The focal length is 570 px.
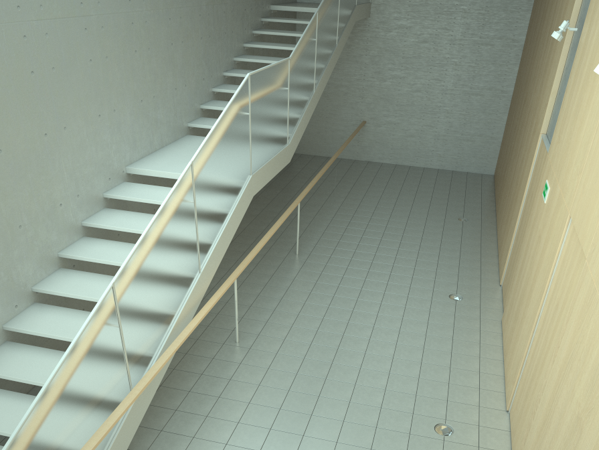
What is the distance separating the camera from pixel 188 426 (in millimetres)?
5084

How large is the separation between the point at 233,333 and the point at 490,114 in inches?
349

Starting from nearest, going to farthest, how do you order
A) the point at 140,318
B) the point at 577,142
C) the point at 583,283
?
the point at 583,283, the point at 140,318, the point at 577,142

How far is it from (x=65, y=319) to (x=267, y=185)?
7193 mm

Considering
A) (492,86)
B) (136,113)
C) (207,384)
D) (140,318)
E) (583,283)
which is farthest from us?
(492,86)

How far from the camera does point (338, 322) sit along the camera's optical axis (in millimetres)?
7057

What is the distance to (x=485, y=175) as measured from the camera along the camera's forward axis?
1351 centimetres

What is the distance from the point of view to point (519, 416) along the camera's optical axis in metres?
4.94

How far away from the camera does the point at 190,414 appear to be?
5.27 m

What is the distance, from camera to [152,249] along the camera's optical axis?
4.63 m

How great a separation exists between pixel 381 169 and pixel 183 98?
610 cm

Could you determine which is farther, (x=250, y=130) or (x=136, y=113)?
(x=136, y=113)

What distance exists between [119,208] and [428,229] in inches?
212

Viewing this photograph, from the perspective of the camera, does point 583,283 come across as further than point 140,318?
No

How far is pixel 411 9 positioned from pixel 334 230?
5.51 metres

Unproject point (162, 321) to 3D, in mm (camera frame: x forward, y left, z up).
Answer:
(4878, 1177, -806)

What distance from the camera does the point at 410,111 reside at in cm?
1366

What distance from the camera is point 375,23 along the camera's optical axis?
13340 millimetres

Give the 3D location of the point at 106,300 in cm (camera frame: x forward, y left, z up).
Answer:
(401, 135, -52)

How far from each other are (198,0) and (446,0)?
5988mm

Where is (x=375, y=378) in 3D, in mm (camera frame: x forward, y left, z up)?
(5934, -823, -1609)

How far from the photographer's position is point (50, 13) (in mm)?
5841
